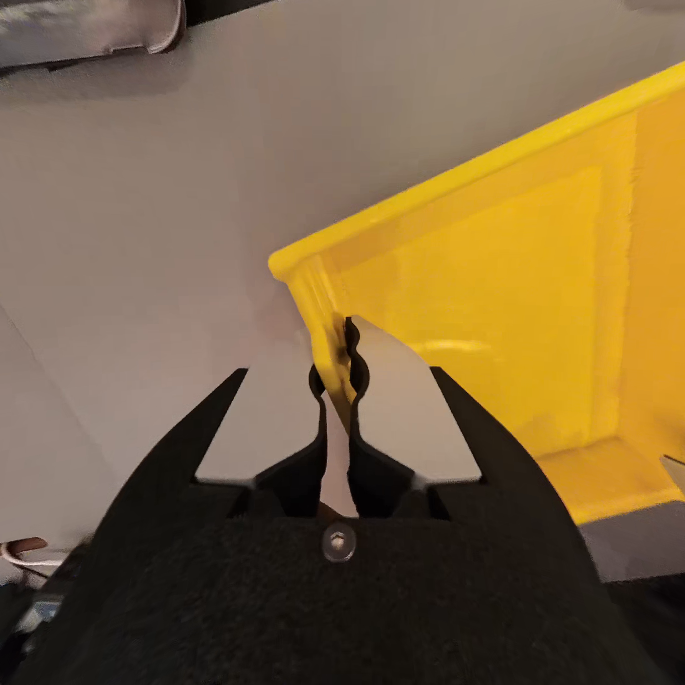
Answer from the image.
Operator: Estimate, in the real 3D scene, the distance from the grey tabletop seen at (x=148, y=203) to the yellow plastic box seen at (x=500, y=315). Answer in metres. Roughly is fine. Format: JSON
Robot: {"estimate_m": 0.26}
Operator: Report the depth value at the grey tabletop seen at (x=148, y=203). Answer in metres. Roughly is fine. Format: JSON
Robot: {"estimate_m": 0.19}
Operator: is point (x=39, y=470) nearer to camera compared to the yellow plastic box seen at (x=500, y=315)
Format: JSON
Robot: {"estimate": false}
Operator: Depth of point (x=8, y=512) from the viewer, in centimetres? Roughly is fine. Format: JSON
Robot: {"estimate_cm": 33}
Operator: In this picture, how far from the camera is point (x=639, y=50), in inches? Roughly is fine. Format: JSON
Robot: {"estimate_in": 6}
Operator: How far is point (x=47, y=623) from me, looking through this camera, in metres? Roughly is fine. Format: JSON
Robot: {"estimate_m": 0.34}
